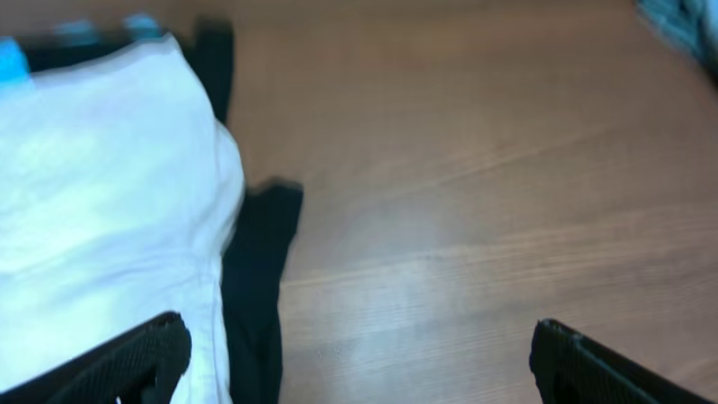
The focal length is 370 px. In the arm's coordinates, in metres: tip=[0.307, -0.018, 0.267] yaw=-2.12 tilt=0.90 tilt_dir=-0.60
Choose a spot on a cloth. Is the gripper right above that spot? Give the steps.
Cloth: at (123, 183)
Spot straight below the gripper: (336, 362)
Offset right in the image ≈ -0.213 m
Offset up in the image ≈ 0.155 m
Image right, in the arm's axes = (cos(yaw), sin(yaw)) = (cos(-2.12), sin(-2.12)) = (-0.522, -0.853)
Image up, in the arm's axes = (-sin(yaw), cos(yaw)) = (0.853, -0.522)
Move = offset right × image right + offset up × image up = -0.213 × (-0.522, -0.853) + 0.155 × (0.853, -0.522) = (0.243, 0.101) m
New position = tip + move = (0.307, -0.018) + (0.243, 0.101) = (0.550, 0.083) m
Length of the move = √(0.243² + 0.101²) = 0.263 m
Lined up (within 0.02 m)? 0.263 ≥ 0.02, so no
